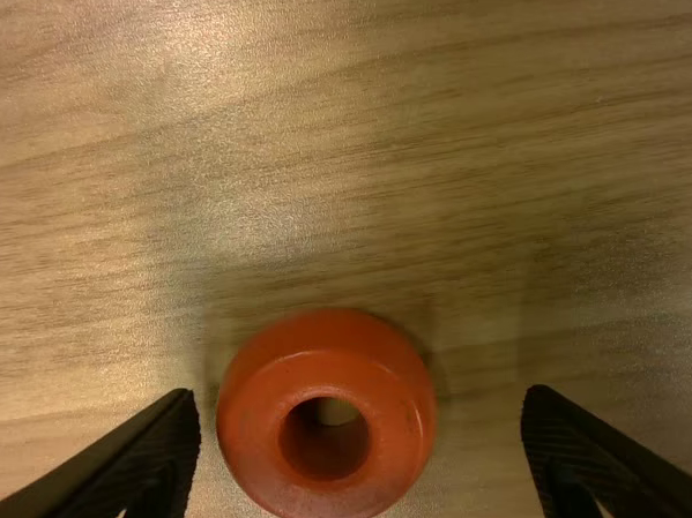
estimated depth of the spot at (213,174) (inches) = 3.6
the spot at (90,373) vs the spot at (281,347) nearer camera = spot at (281,347)
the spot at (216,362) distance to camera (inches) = 3.9
